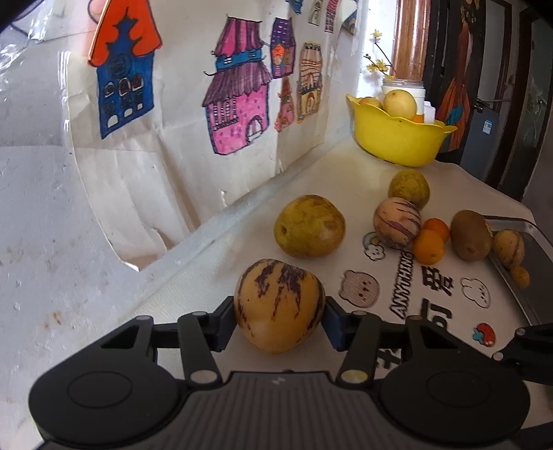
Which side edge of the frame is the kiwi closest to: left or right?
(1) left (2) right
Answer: (2)
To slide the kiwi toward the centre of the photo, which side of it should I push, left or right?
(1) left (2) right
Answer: (2)
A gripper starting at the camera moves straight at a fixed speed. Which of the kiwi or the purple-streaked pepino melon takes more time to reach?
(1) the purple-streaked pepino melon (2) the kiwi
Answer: (2)
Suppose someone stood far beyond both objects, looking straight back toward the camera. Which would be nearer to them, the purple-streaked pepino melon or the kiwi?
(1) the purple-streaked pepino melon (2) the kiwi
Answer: (2)
